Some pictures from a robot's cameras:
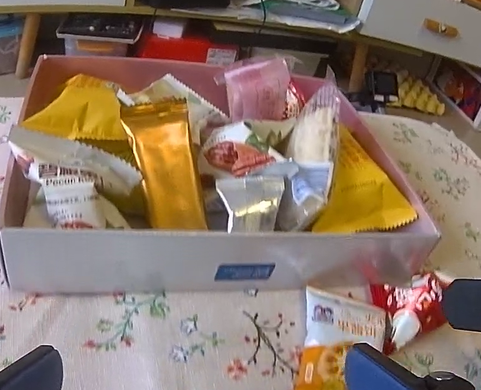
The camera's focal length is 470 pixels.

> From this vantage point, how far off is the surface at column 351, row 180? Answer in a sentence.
The camera is 29.2 cm from the surface at column 351, row 180.
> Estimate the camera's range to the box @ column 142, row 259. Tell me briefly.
Looks like 22.3 cm.
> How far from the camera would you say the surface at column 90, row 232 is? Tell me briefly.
20.5 cm.
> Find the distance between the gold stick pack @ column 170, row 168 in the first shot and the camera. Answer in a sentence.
The depth is 26.1 cm.
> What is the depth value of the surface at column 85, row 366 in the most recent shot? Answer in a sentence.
That's 20.4 cm.
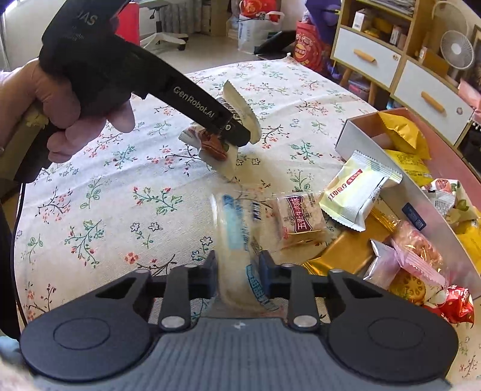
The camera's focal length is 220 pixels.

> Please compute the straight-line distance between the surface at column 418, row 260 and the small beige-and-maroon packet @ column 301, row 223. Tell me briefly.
Roughly 9.8 cm in a straight line.
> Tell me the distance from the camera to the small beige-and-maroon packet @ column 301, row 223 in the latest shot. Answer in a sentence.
I'd say 17.3 cm.
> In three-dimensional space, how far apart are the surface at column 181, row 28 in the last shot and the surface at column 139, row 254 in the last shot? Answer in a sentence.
They're about 244.3 cm apart.
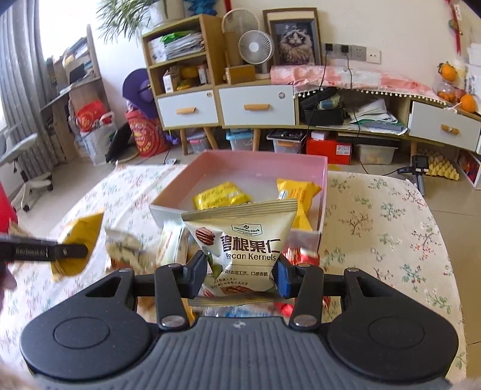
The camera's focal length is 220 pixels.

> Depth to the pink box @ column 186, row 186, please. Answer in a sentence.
That's 41.6 cm.
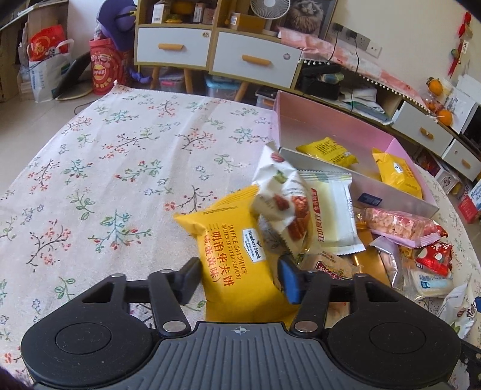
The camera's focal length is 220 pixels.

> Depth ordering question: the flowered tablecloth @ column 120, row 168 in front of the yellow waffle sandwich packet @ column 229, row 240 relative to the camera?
no
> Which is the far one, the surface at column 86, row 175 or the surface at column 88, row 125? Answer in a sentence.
The surface at column 88, row 125 is farther.
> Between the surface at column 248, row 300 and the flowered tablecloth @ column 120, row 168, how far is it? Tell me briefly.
Around 20.1 cm.
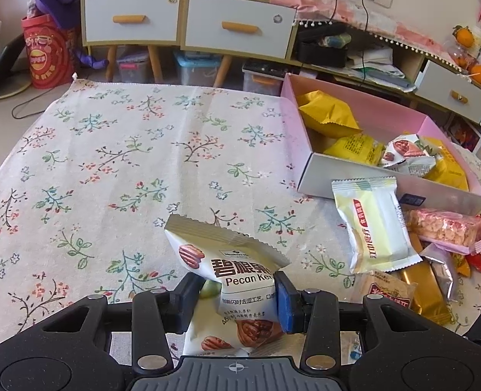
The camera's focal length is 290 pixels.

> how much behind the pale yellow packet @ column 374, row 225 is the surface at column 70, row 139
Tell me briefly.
Close to 6.0 cm.
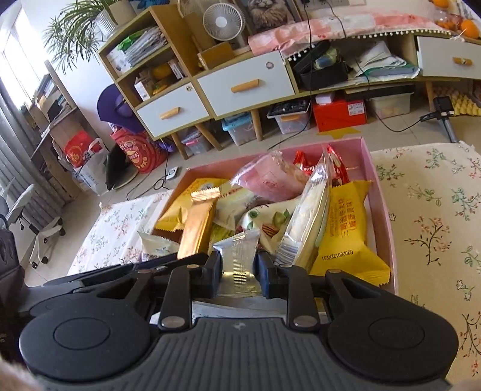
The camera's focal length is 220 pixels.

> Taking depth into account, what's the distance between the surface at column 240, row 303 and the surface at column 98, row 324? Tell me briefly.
Just about 12.3 cm.
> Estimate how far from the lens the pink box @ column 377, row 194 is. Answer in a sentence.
That's 17.7 cm.
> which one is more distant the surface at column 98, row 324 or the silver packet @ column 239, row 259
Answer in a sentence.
The silver packet @ column 239, row 259 is farther.
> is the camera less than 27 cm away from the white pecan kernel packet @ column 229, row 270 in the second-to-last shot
yes
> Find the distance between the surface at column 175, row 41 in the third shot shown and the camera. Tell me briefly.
Approximately 87.4 cm.
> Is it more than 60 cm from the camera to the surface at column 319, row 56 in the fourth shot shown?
yes
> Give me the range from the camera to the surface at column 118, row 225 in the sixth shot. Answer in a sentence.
It's about 41.2 cm away.
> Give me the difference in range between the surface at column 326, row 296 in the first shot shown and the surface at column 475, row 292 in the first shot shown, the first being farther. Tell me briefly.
About 12.0 cm.
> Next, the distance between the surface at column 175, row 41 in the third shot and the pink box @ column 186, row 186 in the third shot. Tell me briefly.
Best guess: 93.9 cm.
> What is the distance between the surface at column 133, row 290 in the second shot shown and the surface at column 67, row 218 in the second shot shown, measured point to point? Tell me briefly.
Best guess: 18.5 cm.
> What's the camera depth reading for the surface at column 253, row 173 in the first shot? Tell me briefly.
Close to 27.1 cm.
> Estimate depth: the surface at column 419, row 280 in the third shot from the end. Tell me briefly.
Estimated at 17.0 cm.
